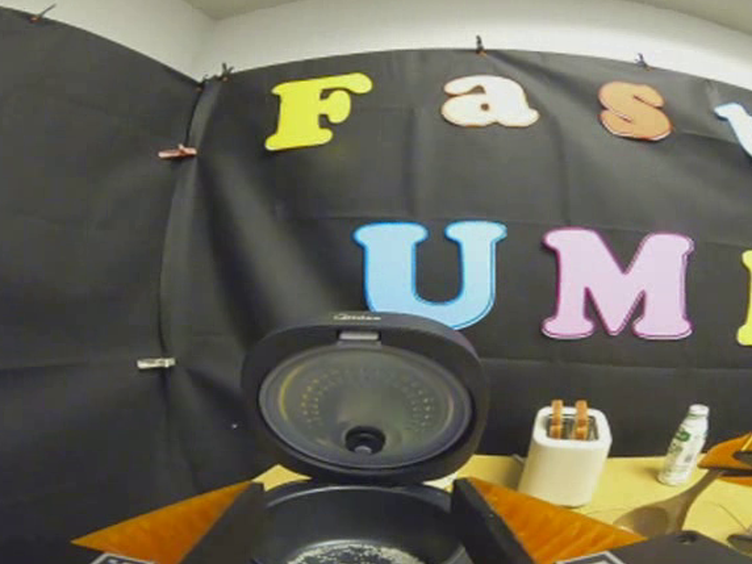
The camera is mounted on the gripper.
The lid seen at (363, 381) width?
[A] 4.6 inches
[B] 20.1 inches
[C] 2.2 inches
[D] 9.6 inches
[D] 9.6 inches
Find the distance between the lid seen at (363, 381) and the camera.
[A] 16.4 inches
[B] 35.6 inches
[A] 16.4 inches
